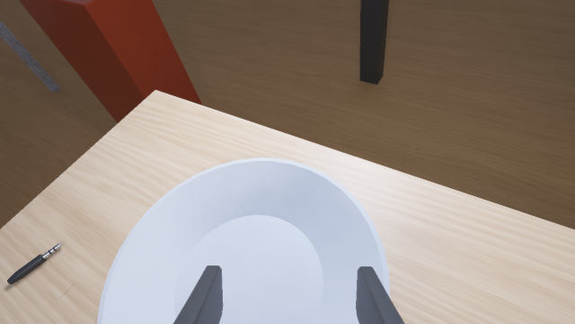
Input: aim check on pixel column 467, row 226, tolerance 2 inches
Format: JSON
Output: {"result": false}
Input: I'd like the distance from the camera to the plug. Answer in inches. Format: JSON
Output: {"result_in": 9.3}
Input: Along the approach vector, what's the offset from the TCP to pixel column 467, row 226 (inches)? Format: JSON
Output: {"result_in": 3.9}
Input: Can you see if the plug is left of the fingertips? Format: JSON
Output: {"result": true}
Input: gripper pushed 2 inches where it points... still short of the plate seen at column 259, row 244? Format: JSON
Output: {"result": true}
